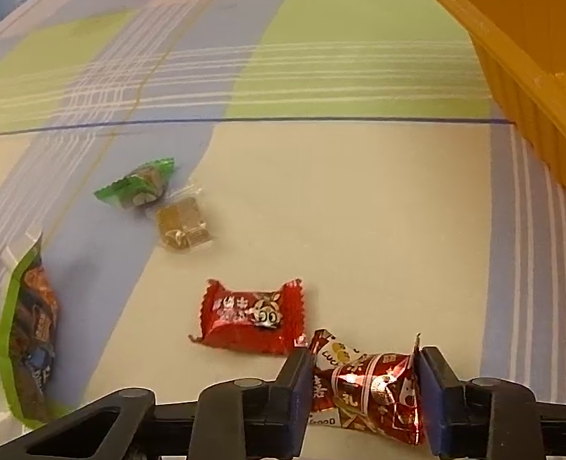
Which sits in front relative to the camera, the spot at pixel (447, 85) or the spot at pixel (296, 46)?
the spot at pixel (447, 85)
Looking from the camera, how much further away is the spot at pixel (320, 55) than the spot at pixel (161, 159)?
approximately 4.7 cm
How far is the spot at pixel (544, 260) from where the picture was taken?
approximately 18.5 cm
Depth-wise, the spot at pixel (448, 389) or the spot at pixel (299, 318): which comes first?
the spot at pixel (448, 389)
